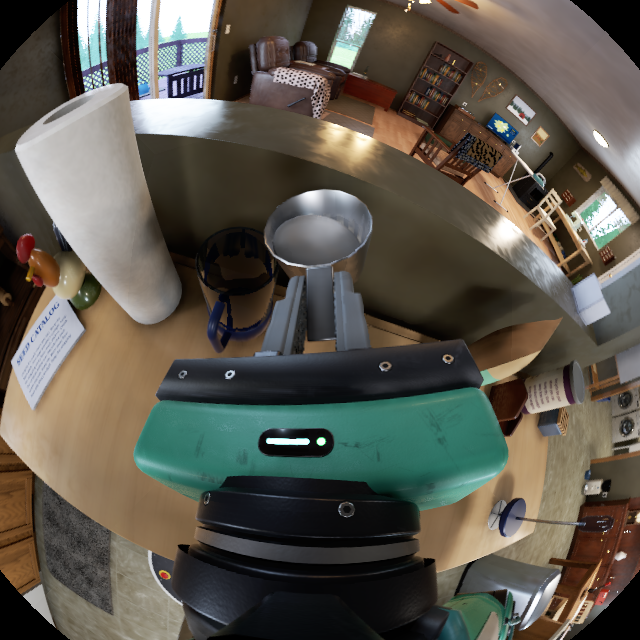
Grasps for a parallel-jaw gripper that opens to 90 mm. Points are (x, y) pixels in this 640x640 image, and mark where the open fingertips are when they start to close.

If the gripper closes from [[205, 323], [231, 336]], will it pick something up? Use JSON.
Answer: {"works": true}

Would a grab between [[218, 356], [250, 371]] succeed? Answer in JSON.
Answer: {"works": false, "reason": "misses"}

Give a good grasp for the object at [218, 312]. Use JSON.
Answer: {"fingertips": [[203, 324], [233, 334]]}

